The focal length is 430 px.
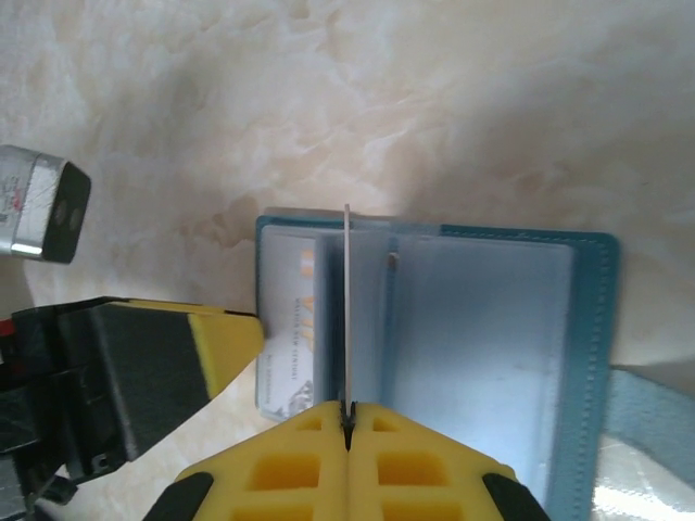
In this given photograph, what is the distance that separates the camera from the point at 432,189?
0.542ft

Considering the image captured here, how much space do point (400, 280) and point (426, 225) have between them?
24mm

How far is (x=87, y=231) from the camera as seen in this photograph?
355 millimetres

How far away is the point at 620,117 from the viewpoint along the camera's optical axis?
127 mm

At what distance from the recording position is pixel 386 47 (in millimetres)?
174

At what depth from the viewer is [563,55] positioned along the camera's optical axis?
0.444 ft

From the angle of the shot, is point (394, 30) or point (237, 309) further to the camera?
point (237, 309)

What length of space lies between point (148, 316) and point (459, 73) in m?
0.147

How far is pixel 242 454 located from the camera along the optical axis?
0.069 metres

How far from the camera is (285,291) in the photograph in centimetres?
19.7

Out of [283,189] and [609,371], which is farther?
[283,189]

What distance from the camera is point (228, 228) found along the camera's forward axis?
24.1 centimetres

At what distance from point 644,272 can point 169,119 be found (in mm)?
267

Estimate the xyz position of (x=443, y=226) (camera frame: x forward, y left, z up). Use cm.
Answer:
(16.2, -3.6, 1.5)

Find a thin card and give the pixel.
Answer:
(348, 293)

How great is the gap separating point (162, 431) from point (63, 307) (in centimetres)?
6.5

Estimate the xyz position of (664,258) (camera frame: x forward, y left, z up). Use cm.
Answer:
(12.2, -9.1, 0.2)

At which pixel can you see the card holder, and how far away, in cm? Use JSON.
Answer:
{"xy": [591, 358], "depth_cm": 12.8}

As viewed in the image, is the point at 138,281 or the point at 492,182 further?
the point at 138,281
